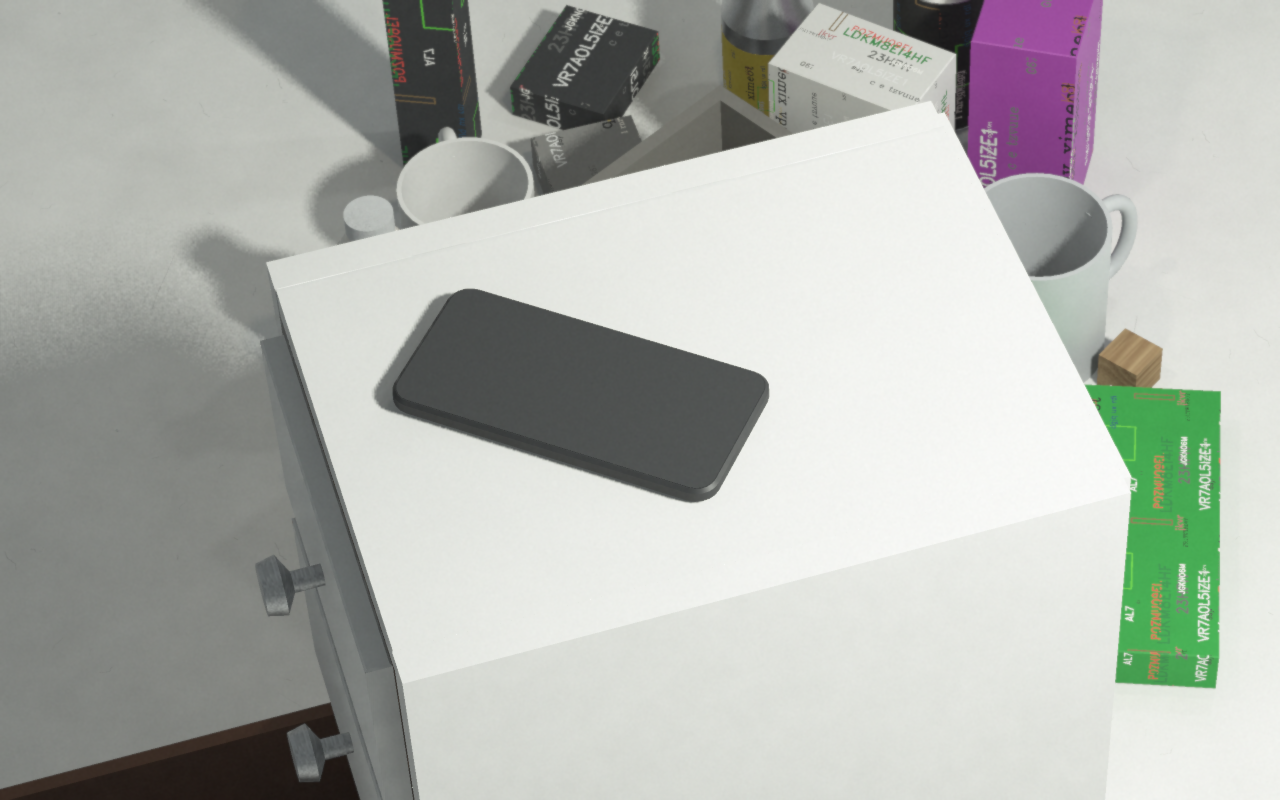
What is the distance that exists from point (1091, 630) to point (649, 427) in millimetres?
218

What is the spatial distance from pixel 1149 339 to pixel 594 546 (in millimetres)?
840

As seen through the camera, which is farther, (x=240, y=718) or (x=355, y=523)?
(x=240, y=718)

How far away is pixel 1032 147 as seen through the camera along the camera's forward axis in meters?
2.339

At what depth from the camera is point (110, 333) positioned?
2389 millimetres

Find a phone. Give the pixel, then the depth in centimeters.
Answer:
[582, 394], 162.9 centimeters

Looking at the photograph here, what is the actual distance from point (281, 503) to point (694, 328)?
678 mm

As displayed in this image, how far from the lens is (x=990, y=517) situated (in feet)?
5.195

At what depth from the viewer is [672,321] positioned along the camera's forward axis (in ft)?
5.467

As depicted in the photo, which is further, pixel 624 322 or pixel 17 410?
pixel 17 410

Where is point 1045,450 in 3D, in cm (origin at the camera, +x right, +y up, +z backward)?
(17.3, -2.2, -160.7)

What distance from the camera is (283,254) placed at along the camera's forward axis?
7.967 ft

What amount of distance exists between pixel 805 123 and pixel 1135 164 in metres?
0.256

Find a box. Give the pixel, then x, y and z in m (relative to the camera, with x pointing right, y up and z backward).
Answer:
(584, 70), at (-0.037, 0.218, -2.490)

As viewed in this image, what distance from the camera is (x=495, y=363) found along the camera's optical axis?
1.643 metres

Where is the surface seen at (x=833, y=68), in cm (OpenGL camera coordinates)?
(11.8, 20.2, -229.3)

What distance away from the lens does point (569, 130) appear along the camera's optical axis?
245.4cm

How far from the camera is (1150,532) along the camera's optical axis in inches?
86.80

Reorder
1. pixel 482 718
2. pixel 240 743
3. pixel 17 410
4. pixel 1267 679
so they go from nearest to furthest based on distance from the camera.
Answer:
pixel 482 718 → pixel 240 743 → pixel 1267 679 → pixel 17 410
